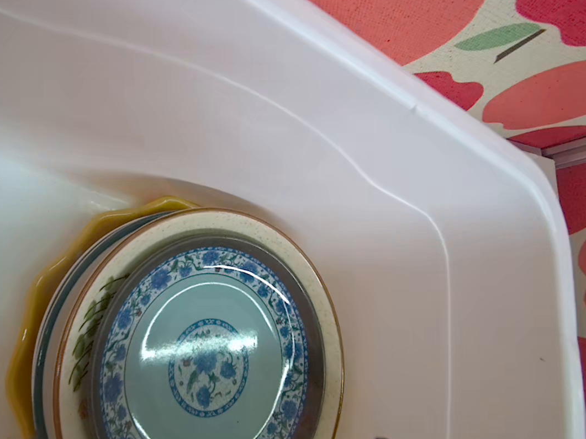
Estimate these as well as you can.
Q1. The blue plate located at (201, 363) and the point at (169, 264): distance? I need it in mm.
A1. 60

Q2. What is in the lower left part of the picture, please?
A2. It is a stack of plates, with a blue floral-patterned one on top.

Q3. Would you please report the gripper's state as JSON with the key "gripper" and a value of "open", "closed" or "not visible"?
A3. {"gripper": "not visible"}

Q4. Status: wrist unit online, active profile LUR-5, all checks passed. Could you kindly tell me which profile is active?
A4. The active profile is LUR-5.

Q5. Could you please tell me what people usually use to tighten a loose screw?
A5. A screwdriver

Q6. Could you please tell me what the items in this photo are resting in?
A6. They are resting in a smooth white container with raised sides.

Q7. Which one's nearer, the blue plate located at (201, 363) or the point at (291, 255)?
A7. blue plate located at (201, 363)

